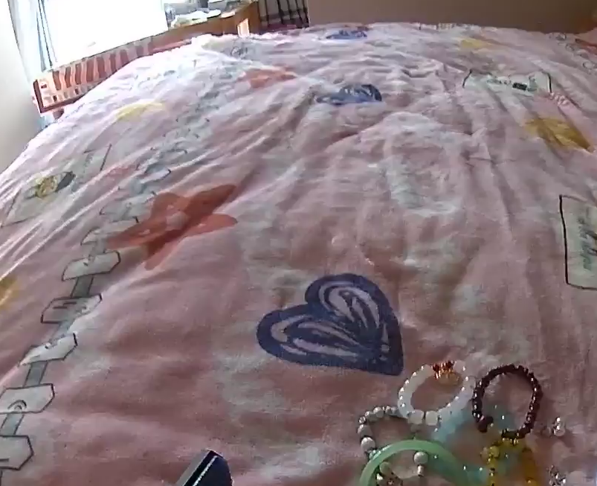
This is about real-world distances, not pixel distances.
As the crow flies, the spot at column 569, row 330 to the spot at column 342, row 377 is 199 mm.
As the crow flies, the spot at column 123, row 81 to the spot at column 313, row 432 is 1216 mm.
As the crow flies, the spot at column 134, row 436 to the spot at column 488, row 179 is 484 mm.
Comparing the spot at column 488, row 179 with the spot at column 123, row 81, the nearer to the camera is the spot at column 488, row 179.
